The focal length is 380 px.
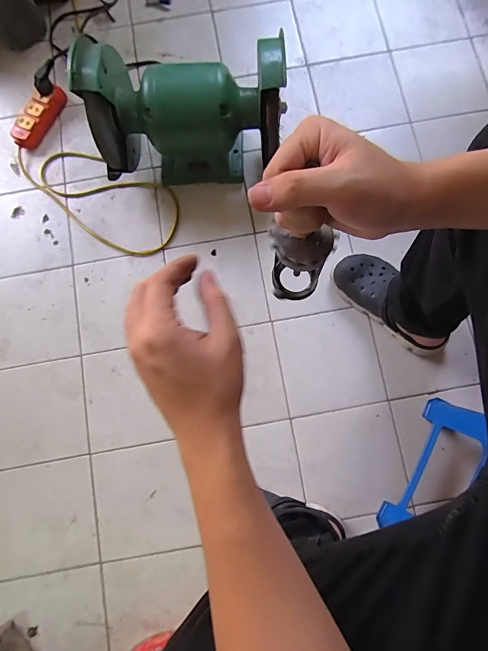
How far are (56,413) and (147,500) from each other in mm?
250

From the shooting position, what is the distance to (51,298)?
0.832 metres

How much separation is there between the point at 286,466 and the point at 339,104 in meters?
0.820

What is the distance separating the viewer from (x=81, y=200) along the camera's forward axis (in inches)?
34.06

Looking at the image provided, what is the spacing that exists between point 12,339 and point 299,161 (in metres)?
0.795

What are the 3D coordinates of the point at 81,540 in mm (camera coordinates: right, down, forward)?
(-303, 403, 709)

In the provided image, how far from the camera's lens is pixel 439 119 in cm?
84.5

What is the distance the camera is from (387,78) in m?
0.878

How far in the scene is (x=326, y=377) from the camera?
2.445ft

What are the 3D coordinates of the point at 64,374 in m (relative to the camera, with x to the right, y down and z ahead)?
(-0.365, 0.100, 0.780)

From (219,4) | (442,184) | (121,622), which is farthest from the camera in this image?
(219,4)

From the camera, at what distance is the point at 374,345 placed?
76.0cm

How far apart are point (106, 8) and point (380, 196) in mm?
1106

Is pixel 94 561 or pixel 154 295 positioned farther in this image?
pixel 94 561

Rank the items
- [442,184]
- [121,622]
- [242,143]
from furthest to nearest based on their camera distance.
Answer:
[242,143] → [121,622] → [442,184]

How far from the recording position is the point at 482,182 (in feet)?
0.778

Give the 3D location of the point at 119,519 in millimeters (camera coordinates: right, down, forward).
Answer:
(-234, 367, 715)

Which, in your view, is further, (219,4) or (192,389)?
(219,4)

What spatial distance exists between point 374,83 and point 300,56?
0.189 meters

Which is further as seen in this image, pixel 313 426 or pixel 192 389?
pixel 313 426

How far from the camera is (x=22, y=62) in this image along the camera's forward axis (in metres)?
0.951

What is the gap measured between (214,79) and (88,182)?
0.377 metres

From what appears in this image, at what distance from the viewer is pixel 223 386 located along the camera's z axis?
0.807 feet
